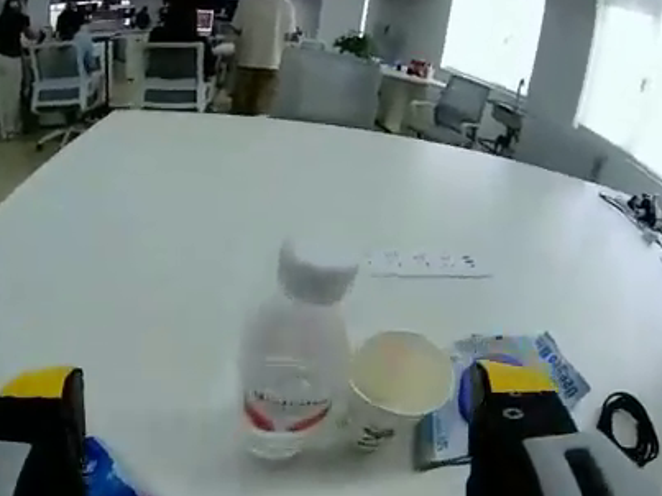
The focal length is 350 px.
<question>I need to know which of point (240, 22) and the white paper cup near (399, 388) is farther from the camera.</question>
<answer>Point (240, 22).</answer>
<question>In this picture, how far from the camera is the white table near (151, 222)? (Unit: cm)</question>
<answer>Roughly 40.7 centimetres.</answer>
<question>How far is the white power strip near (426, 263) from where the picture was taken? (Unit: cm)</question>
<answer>Roughly 46.0 centimetres.</answer>
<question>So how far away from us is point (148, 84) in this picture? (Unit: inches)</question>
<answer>Roughly 77.3 inches.</answer>
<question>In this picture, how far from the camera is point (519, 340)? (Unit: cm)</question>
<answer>Roughly 34.6 centimetres.</answer>
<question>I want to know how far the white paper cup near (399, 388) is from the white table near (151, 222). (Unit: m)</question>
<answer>Roughly 0.363 metres.</answer>
